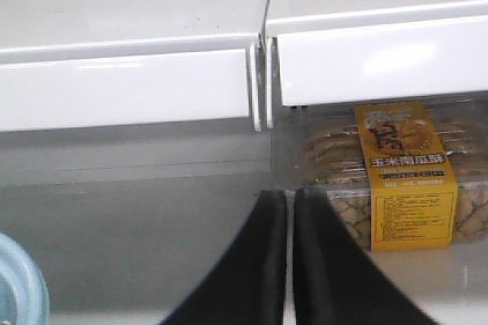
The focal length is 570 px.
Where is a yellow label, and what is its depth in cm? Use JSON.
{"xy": [408, 165], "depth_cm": 50.3}
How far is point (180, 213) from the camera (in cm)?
62.3
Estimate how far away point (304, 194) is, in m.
0.112
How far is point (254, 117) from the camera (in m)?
0.238
